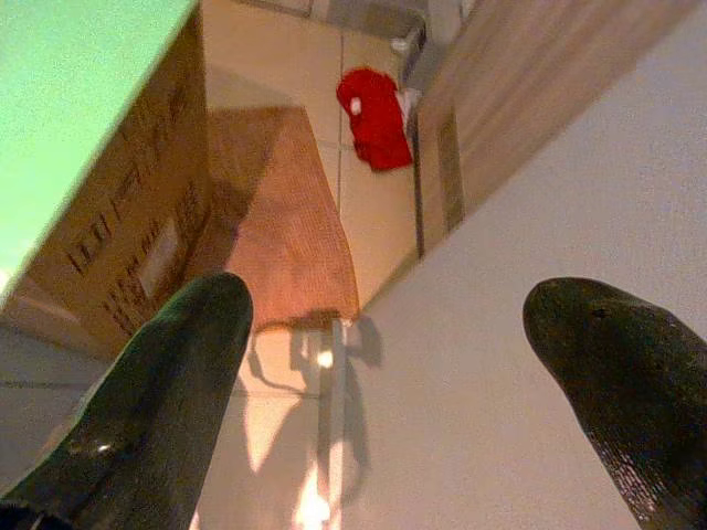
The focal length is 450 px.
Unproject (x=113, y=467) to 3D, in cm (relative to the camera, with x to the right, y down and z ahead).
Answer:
(-2.9, 2.5, 5.4)

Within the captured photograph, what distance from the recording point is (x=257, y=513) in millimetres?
676

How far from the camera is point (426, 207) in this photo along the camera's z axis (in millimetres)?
867

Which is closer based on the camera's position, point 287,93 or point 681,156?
point 681,156

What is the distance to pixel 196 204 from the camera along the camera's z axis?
0.700 m

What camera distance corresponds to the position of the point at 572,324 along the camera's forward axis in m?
0.085

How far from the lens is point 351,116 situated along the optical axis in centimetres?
100.2

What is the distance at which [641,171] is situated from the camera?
0.773 ft

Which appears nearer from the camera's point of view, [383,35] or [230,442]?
[230,442]

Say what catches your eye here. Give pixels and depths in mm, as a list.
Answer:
- brown mat (276, 221): 868 mm

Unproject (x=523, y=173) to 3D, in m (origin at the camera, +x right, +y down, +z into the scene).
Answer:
(0.127, -0.064, 0.336)

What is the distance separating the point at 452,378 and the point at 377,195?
0.606 meters

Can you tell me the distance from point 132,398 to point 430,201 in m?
0.825

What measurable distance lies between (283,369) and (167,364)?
28.89 inches

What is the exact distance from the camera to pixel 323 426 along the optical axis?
735 mm

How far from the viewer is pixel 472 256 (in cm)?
39.1

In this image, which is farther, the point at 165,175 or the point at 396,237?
the point at 396,237

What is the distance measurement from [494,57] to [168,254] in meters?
0.565
